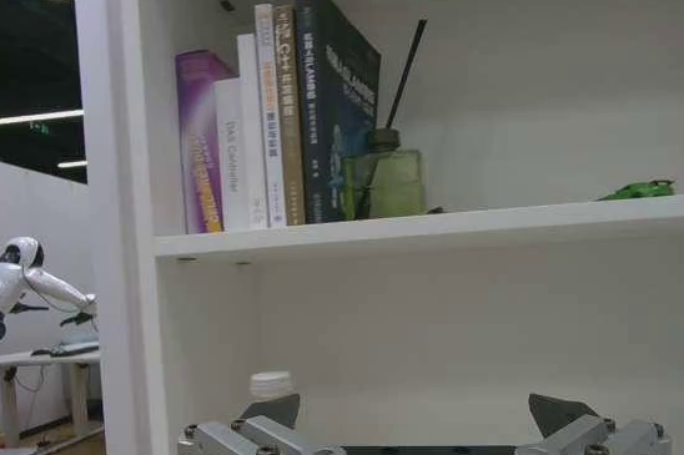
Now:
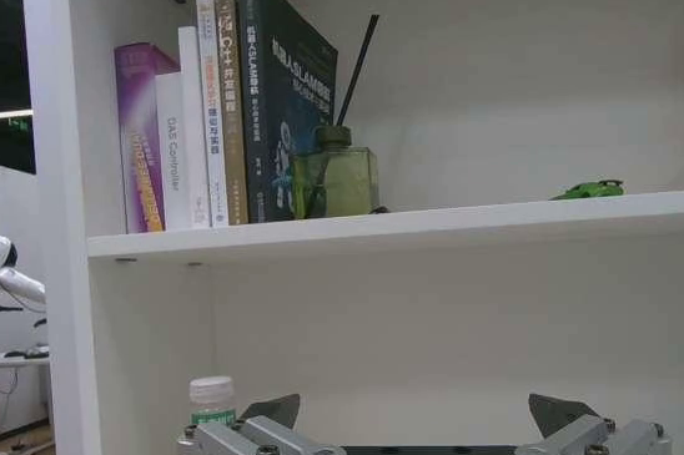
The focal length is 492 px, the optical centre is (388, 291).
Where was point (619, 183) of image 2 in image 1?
[670, 183]
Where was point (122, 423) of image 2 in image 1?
[185, 416]
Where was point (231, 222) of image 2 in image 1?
[289, 222]
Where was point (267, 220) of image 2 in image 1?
[323, 220]
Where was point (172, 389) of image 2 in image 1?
[225, 384]
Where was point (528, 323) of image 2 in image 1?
[569, 321]
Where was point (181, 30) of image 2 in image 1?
[240, 37]
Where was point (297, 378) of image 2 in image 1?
[341, 374]
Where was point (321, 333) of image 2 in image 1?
[364, 331]
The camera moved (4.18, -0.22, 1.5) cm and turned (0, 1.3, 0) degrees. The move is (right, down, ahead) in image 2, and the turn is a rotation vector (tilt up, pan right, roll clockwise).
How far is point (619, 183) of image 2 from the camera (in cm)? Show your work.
In image 1: (670, 183)
Lens distortion: small
Corrected for the turn = (670, 183) rotated by (0, -1.3, 0) degrees = (655, 184)
Disparity in x = 655 - 619 = 36 px
Pixels from centre = 655 - 388 = 267 px
Depth = (focal length * move right - pixels from centre * move ahead) / disparity = (492 * 4.18 - 267 * 1.5) / 36 = (2056.56 - 400.5) / 36 = 1656.06 / 36 = 46.0 cm
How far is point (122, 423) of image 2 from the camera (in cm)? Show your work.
In image 1: (185, 416)
Lens distortion: small
Corrected for the turn = (185, 416) rotated by (0, -1.3, 0) degrees = (172, 417)
Disparity in x = 172 - 122 = 50 px
Pixels from centre = 172 - 388 = -216 px
Depth = (focal length * move right - pixels from centre * move ahead) / disparity = (492 * 4.18 - (-216) * 1.5) / 50 = (2056.56 - (-324)) / 50 = 2380.56 / 50 = 47.6 cm
